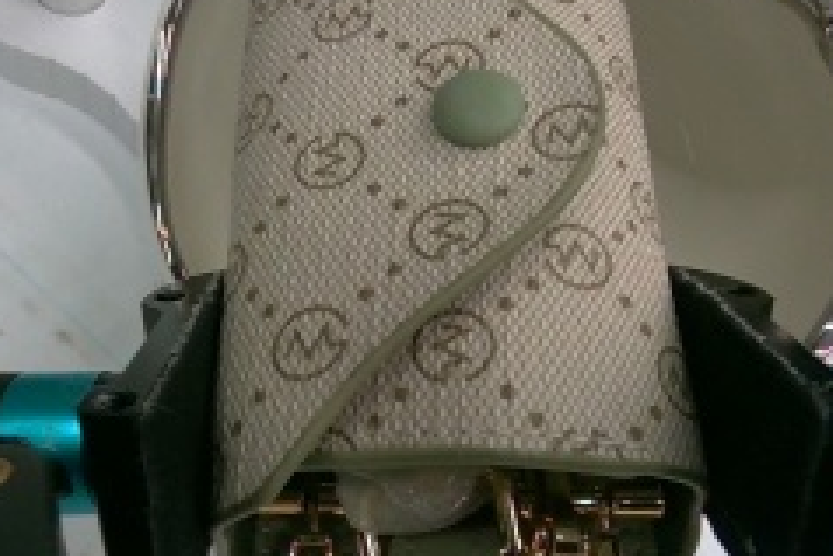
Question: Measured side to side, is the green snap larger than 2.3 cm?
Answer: No

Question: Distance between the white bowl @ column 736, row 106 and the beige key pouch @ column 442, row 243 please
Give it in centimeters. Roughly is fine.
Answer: Roughly 9 cm

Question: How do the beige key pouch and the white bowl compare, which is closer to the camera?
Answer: The beige key pouch

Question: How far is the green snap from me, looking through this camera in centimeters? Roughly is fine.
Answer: Roughly 9 cm

